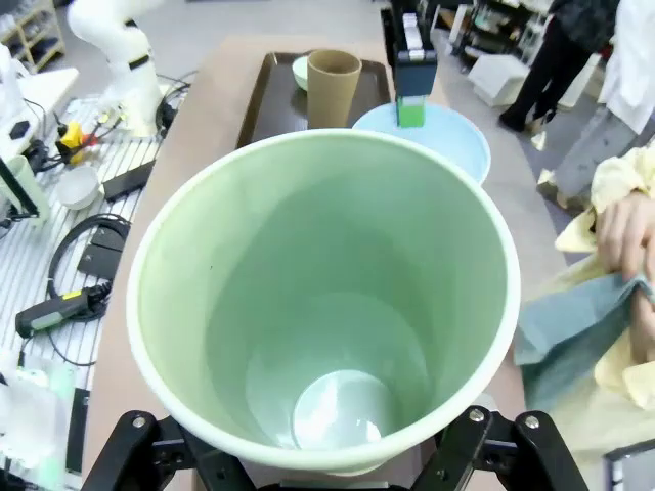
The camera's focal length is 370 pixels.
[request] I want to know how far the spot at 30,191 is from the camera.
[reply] The distance from the camera to the spot at 30,191 is 59.4 cm.
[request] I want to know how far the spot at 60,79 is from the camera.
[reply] The distance from the camera to the spot at 60,79 is 88.7 cm.
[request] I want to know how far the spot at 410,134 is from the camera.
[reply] The distance from the camera to the spot at 410,134 is 29.8 cm.
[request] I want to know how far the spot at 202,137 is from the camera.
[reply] The distance from the camera to the spot at 202,137 is 64.8 cm.
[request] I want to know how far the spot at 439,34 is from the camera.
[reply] The distance from the camera to the spot at 439,34 is 298.9 cm.
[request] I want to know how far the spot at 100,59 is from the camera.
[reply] The distance from the camera to the spot at 100,59 is 229.6 cm.
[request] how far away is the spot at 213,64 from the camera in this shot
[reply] The camera's distance to the spot at 213,64 comes out to 79.1 cm.
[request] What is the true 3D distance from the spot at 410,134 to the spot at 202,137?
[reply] The actual distance between the spot at 410,134 and the spot at 202,137 is close to 48.3 cm.
